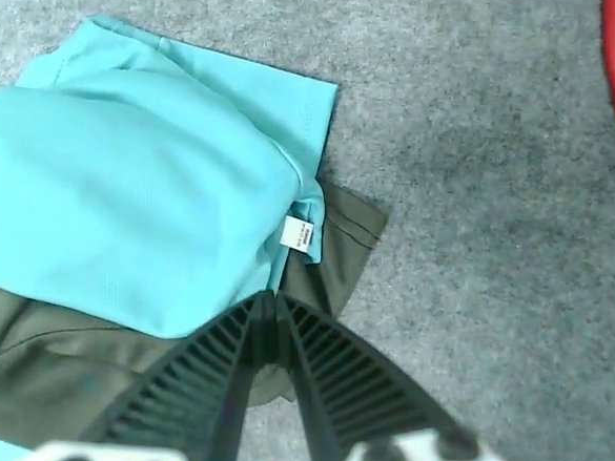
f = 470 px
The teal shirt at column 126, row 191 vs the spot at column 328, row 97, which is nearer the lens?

teal shirt at column 126, row 191

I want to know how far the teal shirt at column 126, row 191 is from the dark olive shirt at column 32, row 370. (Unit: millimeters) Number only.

76

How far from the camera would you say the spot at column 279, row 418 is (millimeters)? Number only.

230

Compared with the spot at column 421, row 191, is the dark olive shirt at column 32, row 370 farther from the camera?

no

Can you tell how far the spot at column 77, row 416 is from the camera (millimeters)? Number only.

191

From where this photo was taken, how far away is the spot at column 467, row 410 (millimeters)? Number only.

223

